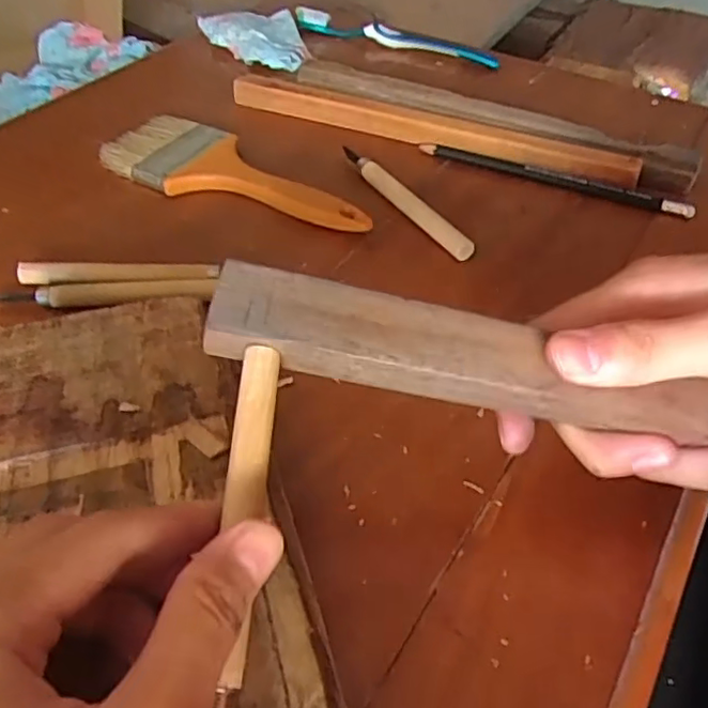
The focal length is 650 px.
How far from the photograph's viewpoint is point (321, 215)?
1.262 ft

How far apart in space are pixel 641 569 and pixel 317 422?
141 millimetres

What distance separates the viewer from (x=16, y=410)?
0.805 feet

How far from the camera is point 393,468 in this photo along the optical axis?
276 millimetres

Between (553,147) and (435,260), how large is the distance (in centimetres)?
12.6

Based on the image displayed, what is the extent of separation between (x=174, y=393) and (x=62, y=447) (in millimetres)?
43

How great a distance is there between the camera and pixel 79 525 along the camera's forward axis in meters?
0.162

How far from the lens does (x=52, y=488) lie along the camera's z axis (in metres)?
0.222

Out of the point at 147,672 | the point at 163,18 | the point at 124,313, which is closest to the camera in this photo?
the point at 147,672

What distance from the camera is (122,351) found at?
0.872 feet

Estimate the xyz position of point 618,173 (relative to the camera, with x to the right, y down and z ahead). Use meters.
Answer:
(0.165, -0.112, 0.407)

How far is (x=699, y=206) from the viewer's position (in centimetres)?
39.8

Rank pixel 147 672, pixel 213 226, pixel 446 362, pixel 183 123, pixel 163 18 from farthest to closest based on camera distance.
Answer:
pixel 163 18 → pixel 183 123 → pixel 213 226 → pixel 446 362 → pixel 147 672

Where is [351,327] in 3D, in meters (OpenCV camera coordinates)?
(-0.001, -0.008, 0.211)

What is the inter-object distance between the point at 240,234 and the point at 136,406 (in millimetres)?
175

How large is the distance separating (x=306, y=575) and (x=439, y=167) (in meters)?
0.299

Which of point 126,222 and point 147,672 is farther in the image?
point 126,222

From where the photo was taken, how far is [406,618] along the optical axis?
0.759ft

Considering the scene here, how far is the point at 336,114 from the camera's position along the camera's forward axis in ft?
1.549

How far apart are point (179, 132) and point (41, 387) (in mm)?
257

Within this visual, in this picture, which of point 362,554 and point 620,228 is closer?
point 362,554

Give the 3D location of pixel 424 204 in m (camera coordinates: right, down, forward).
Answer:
(0.042, -0.090, 0.394)

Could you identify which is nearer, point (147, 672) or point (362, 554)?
point (147, 672)
